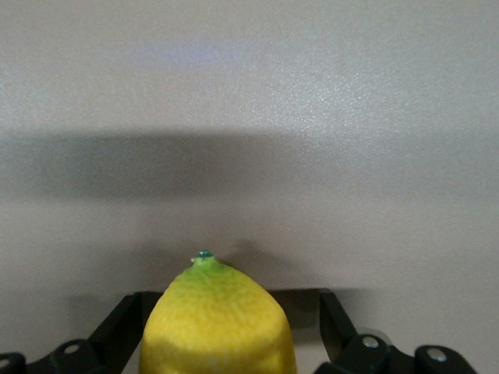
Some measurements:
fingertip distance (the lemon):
6.3 centimetres
